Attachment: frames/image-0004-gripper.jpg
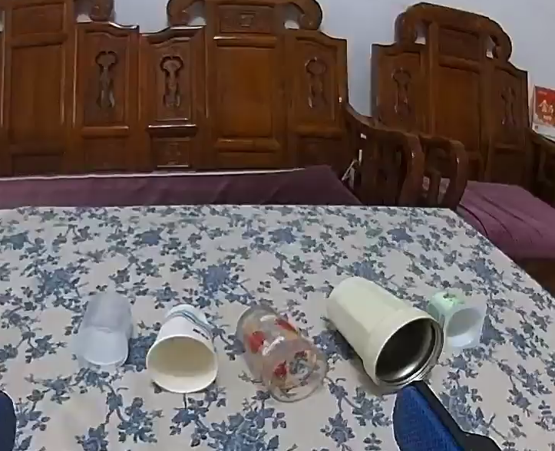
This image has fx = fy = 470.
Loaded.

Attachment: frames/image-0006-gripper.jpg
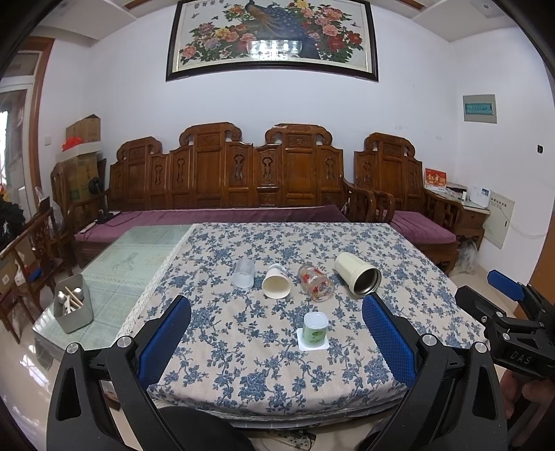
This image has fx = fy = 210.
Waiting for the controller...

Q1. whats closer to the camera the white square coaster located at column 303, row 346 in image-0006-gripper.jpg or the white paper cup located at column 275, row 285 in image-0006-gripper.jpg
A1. the white square coaster

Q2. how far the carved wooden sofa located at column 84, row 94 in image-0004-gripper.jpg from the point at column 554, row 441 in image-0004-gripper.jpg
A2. roughly 5.1 ft

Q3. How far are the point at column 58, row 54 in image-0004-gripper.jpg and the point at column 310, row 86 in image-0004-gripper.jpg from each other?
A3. roughly 2.8 ft

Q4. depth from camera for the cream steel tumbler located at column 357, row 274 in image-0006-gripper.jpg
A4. roughly 1.6 ft

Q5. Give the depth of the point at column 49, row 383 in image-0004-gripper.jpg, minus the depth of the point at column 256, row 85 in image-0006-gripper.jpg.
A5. -3.1 ft

